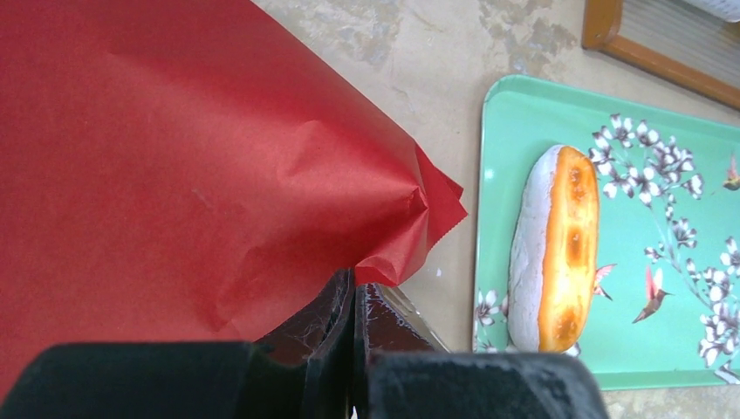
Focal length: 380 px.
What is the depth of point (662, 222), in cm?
43.2
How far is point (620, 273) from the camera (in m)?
0.41
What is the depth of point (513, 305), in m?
0.35
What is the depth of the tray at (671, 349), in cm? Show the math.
True size ~ 31.3 cm
Opposite edges: (604, 389), (618, 100)
Size in the image = sqrt((618 - 604)**2 + (389 - 100)**2) = 289 px
Distance = focal length * true size / size in the image = 380 * 31.3 / 289 = 41.2 cm
